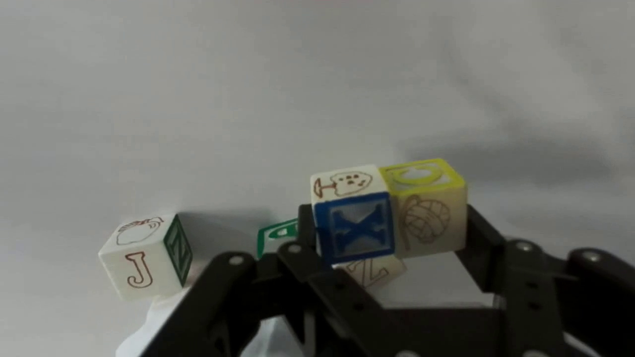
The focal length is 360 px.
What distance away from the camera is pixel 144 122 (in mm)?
175

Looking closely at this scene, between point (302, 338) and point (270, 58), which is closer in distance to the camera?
point (302, 338)

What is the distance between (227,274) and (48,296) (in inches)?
6.58

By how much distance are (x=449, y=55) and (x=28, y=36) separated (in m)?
0.190

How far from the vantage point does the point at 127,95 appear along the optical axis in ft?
0.556

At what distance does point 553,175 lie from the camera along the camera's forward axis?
0.216m

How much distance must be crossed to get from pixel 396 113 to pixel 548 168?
0.102 m

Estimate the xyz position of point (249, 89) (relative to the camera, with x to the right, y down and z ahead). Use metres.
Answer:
(-0.034, -0.044, 0.175)

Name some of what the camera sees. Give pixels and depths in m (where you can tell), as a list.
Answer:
- yellow-edged block [426, 218]: 0.142 m
- green-edged block [278, 236]

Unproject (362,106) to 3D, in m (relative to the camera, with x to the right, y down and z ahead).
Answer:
(0.022, -0.038, 0.186)

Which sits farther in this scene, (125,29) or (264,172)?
(264,172)

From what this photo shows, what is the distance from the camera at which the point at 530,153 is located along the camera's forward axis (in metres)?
0.209

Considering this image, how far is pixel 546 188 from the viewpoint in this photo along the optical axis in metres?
0.220

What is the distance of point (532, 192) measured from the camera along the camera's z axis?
0.220 m

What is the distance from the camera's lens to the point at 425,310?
3.78 inches

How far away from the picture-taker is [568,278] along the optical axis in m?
0.113

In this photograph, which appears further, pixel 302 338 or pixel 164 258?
pixel 164 258

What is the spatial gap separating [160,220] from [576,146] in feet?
0.775
